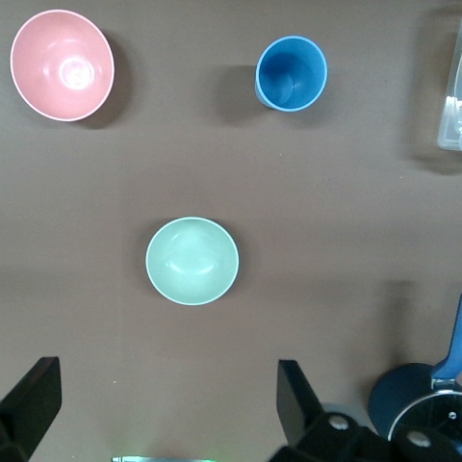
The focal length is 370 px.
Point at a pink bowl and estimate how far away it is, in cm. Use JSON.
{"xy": [63, 69], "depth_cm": 52.2}
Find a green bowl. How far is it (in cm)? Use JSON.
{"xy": [192, 257], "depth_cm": 58.9}
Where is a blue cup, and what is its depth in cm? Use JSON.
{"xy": [292, 67], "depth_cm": 49.7}
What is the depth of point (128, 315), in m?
0.62
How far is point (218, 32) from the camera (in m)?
0.52
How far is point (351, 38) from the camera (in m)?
0.52
